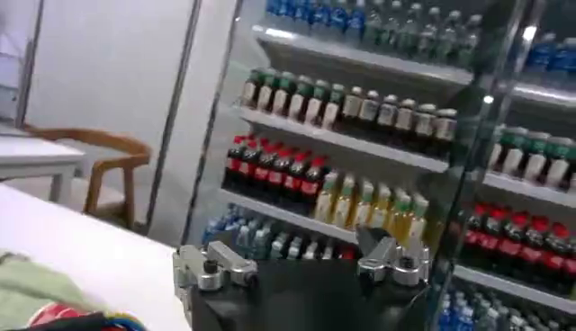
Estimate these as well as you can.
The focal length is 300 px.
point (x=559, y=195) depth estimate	102.8 centimeters
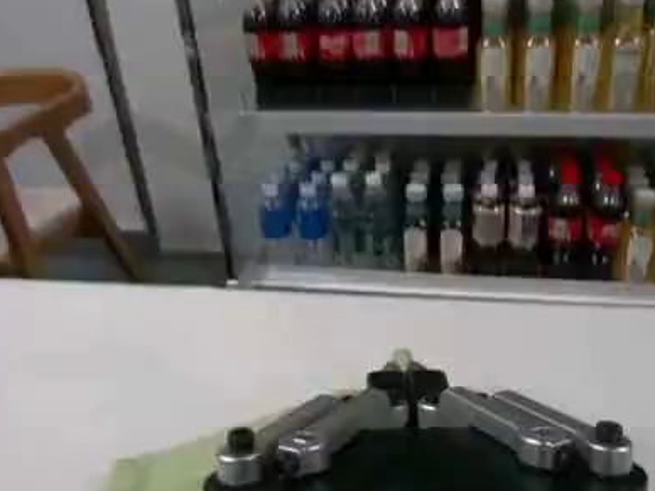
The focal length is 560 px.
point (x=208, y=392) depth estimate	29.3 centimeters
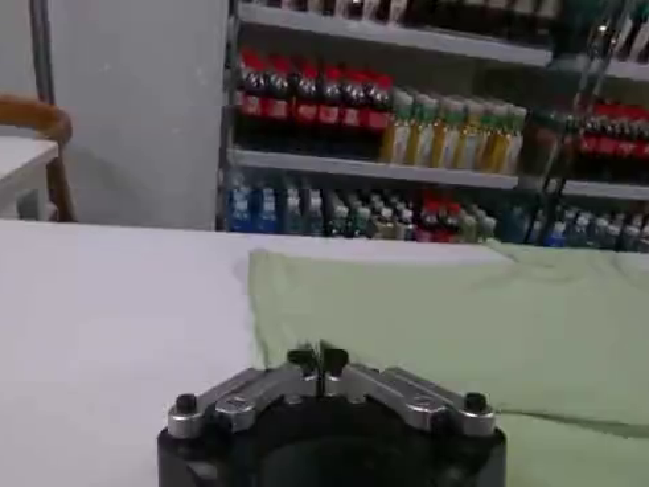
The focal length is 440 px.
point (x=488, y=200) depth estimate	155.9 centimeters
